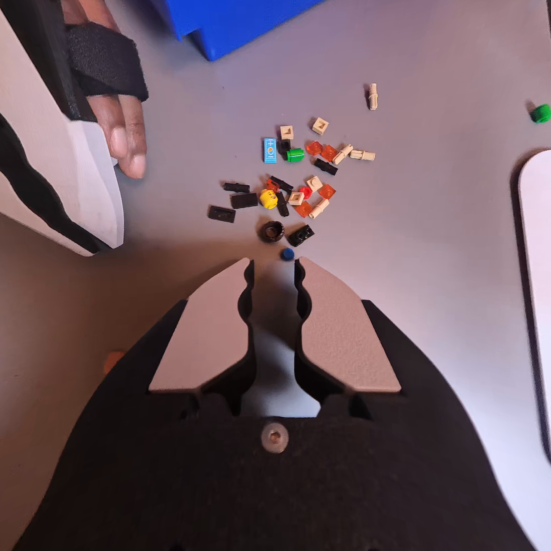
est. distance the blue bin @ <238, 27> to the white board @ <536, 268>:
25 cm
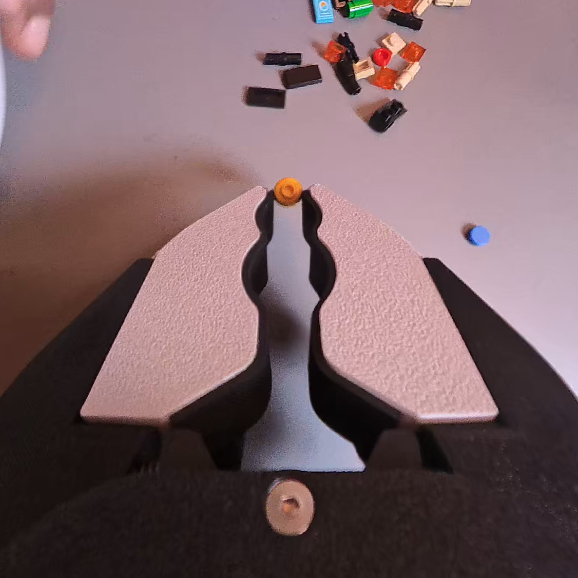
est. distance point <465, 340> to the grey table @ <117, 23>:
19 cm
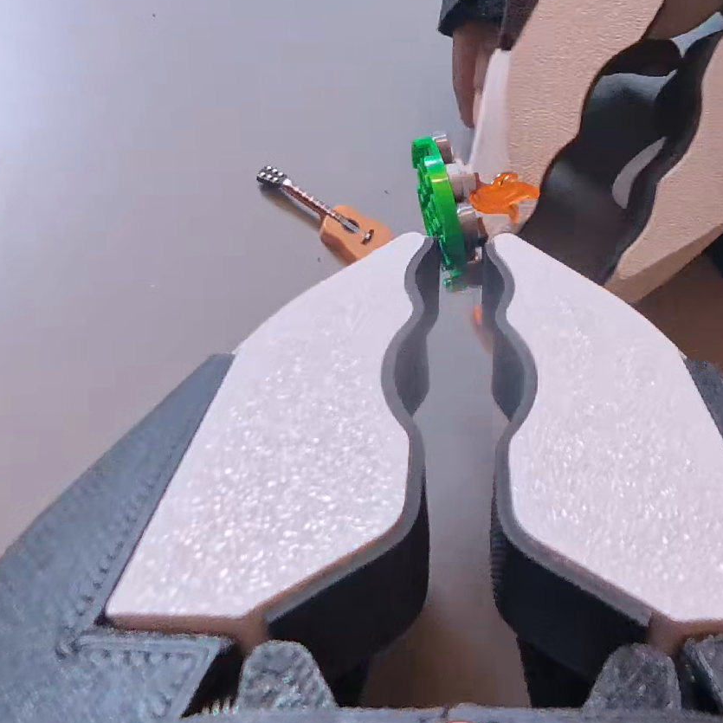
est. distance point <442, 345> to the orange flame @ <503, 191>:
6 cm
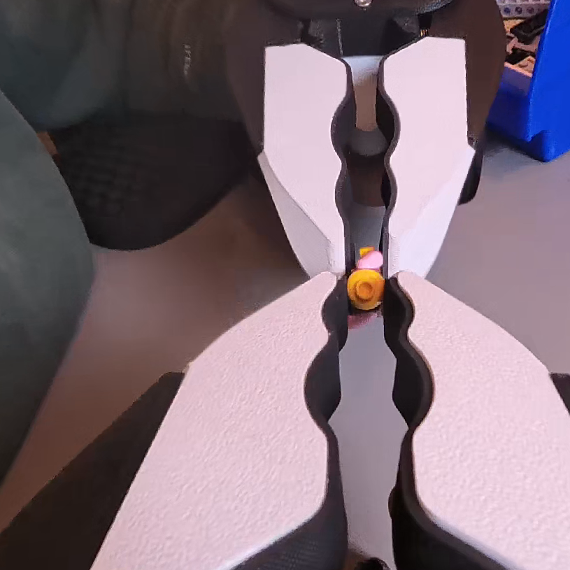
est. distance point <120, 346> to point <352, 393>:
14 cm
